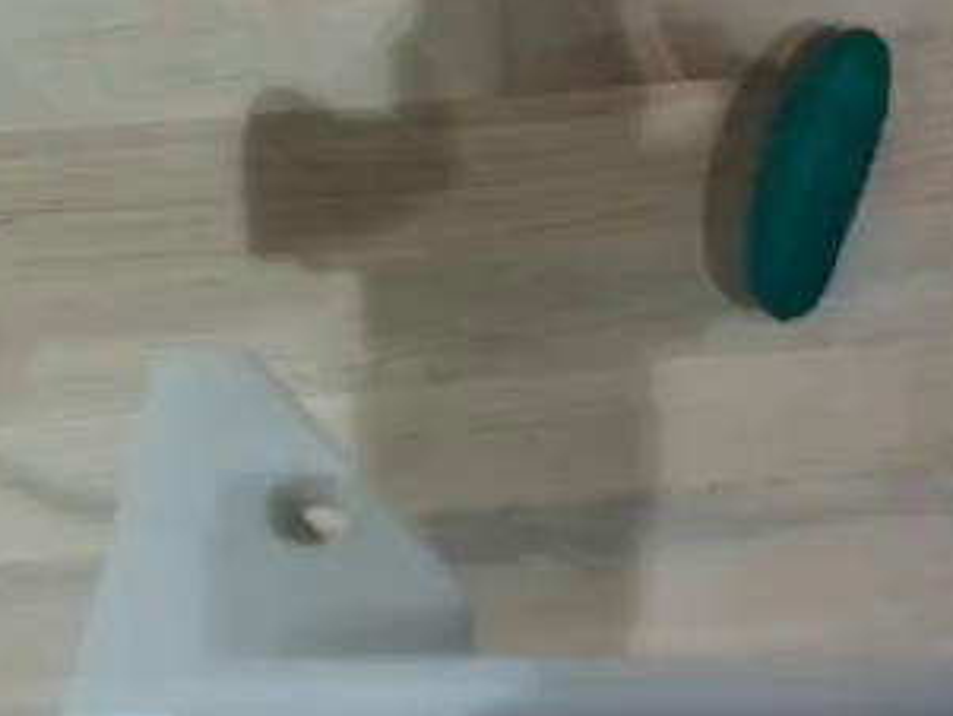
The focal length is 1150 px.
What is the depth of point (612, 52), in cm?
36.4
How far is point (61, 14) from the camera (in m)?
0.35
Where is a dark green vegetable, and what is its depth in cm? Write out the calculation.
Location: (815, 169)
Opposite edges: (769, 312), (856, 31)
Apparent size = sqrt((856 - 769)^2 + (312 - 31)^2) = 294 px
True size ≈ 8.9 cm
Distance from the camera = focal length * true size / apparent size = 1150 * 8.9 / 294 = 34.8 cm
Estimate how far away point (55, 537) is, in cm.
36.0
